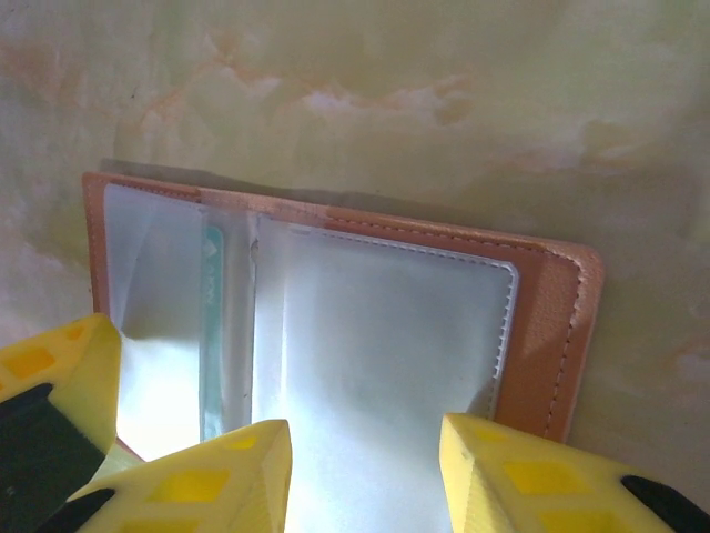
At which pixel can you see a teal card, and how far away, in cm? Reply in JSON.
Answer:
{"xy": [213, 323], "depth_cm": 13.0}

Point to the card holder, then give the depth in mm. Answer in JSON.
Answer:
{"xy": [555, 323], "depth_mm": 84}

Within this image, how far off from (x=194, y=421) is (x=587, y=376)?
120 millimetres

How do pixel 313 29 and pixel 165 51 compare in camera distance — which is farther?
pixel 165 51

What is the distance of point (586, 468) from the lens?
6.7 cm

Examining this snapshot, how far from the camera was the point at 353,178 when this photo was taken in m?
0.10

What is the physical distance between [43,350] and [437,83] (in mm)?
125

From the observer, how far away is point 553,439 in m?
0.09

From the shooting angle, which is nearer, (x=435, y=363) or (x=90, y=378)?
(x=435, y=363)

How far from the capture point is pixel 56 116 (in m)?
0.17

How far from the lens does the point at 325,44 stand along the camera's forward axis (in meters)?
0.10

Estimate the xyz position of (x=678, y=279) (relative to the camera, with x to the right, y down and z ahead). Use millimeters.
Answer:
(55, 2, 73)

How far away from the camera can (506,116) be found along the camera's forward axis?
83 mm

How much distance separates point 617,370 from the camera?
80mm

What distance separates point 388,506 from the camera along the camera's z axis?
111 millimetres

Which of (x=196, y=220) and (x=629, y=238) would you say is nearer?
(x=629, y=238)

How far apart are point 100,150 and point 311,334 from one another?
10.8cm

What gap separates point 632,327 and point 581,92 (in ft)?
0.14

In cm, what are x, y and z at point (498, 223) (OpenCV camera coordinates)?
(2.8, -0.9, 8.7)
